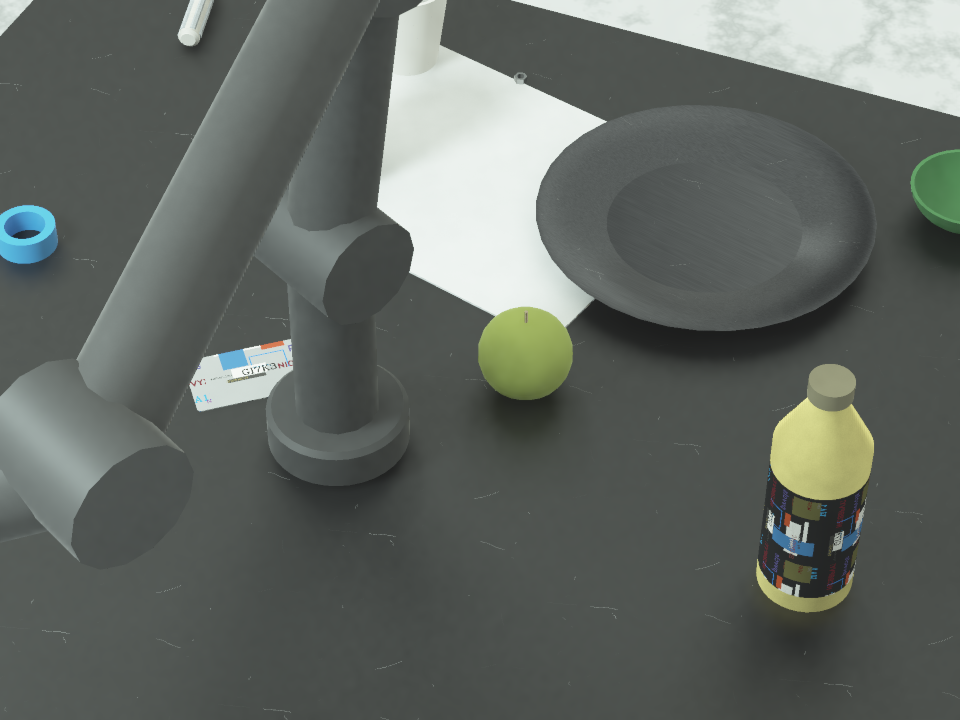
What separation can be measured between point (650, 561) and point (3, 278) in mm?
563

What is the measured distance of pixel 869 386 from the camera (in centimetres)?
185.8

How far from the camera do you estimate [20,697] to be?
165.2 cm

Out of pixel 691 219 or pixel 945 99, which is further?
pixel 945 99

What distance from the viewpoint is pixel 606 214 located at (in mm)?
1984

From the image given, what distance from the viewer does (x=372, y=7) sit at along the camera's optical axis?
1500 millimetres

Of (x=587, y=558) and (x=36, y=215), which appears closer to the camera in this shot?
(x=587, y=558)

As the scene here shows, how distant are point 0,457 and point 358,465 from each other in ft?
1.568

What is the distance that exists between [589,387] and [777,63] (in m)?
1.719

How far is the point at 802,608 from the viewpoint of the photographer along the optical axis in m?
1.703

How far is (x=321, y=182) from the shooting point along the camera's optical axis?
5.316 feet

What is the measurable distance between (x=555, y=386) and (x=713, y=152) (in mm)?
312

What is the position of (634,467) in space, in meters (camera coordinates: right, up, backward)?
(0.111, -0.077, -1.799)

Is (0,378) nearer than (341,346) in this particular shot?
No

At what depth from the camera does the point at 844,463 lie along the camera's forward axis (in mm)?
1610

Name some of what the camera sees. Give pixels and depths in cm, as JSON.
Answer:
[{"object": "card", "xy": [240, 375], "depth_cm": 186.3}, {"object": "bottle", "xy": [815, 496], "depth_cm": 162.3}]

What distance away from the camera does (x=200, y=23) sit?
2142 millimetres

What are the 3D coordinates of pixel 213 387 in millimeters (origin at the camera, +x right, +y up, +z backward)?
(-197, -20, -1854)
